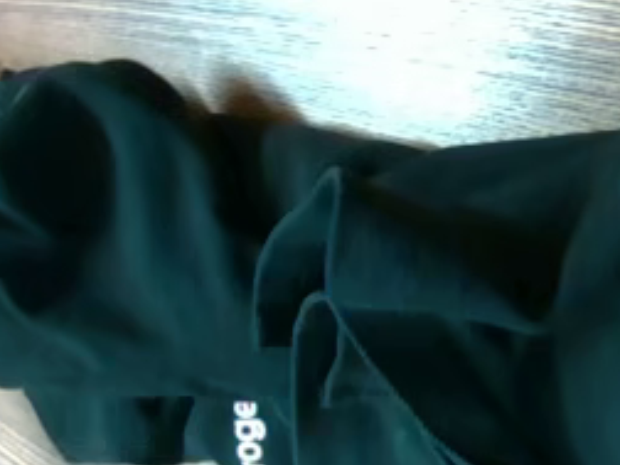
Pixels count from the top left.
[request] Estimate depth: pixel 15,412. Measure in cm.
[reply] 45.6 centimetres
[request] Can you tell how far pixel 33,3 is from the camera in cm?
[reply] 38.2 centimetres
[request] Verify: pixel 449,148 has smaller depth from the camera than pixel 198,55. Write 1 for yes and 0 for no.
[reply] 1
